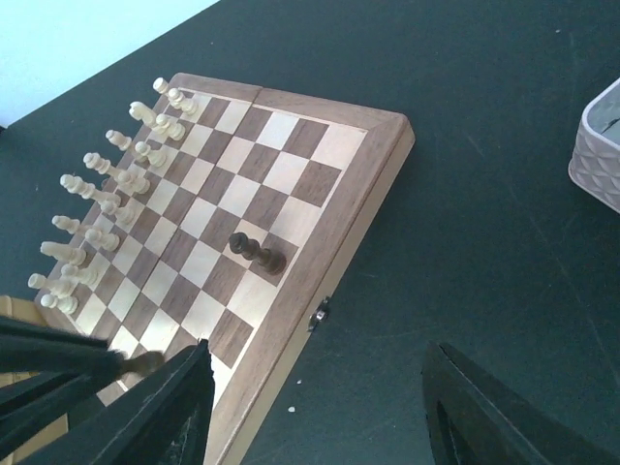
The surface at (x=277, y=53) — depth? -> It's 38.5 cm away.
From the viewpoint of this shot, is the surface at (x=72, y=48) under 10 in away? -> no
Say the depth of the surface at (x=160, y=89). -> Estimated at 36.4 cm.
